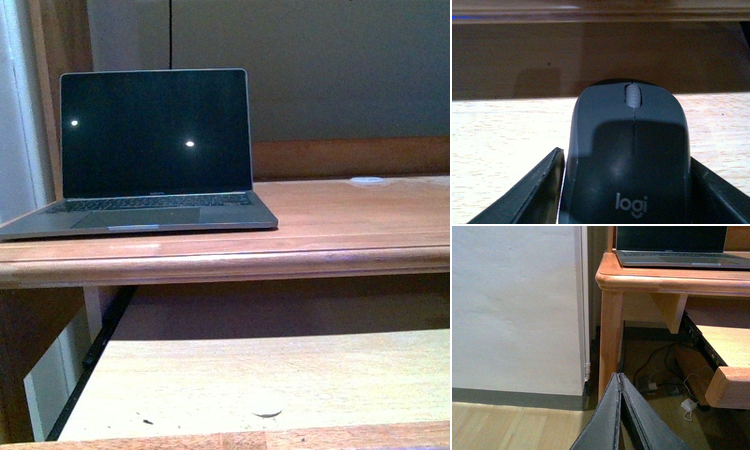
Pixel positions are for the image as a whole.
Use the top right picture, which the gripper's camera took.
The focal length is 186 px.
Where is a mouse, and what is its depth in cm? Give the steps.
Position in the image: (631, 153)
Opposite edges: (568, 152), (689, 153)
Apparent span = sqrt((689 - 568)^2 + (153 - 152)^2) = 121 px
Physical span ≈ 5.5 cm
Depth = focal length * physical span / apparent span = 186 * 5.5 / 121 = 8.5 cm
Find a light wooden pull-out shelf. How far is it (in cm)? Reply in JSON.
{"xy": [503, 131], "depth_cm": 11.1}
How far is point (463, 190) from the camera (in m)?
0.097
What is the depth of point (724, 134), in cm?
11.3
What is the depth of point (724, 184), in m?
0.072
